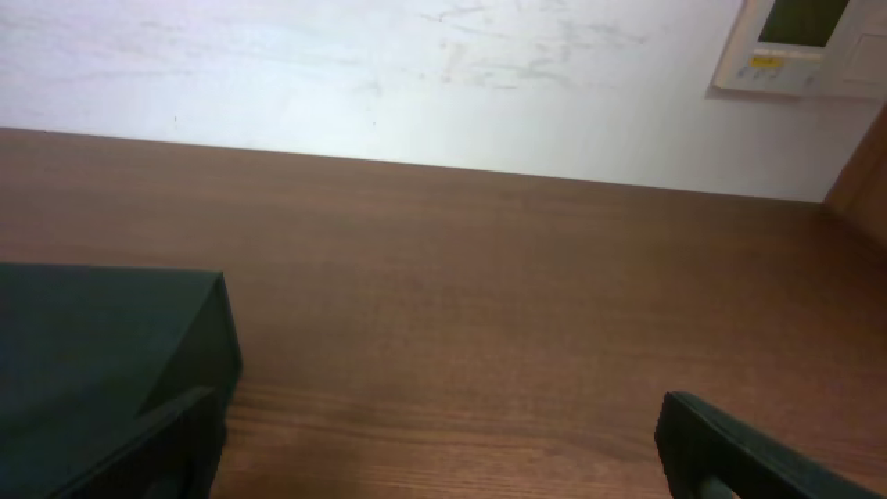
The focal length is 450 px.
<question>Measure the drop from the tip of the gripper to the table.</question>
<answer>I'd estimate 16.7 cm.</answer>
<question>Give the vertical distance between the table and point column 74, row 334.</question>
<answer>It's 8.4 cm up.</answer>
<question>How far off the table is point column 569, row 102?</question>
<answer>It's 10.3 cm up.</answer>
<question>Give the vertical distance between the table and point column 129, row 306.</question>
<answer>It's 8.3 cm up.</answer>
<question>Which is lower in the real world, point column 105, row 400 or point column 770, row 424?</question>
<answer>It's point column 770, row 424.</answer>
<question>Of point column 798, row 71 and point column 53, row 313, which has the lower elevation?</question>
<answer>It's point column 53, row 313.</answer>
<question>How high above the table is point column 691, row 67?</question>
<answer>Its height is 15.9 cm.</answer>
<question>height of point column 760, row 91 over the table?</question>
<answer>Its height is 14.3 cm.</answer>
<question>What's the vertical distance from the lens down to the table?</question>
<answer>It's 24.8 cm up.</answer>
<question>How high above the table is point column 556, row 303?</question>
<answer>It's 0.0 cm up.</answer>
